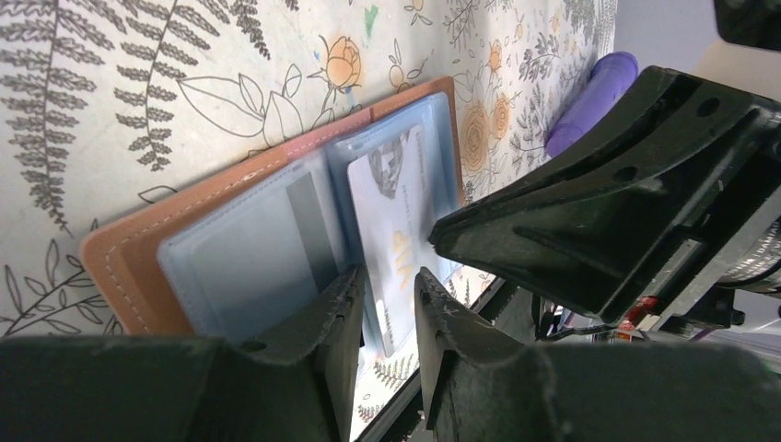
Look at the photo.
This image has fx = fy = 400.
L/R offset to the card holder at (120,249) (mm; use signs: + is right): -57
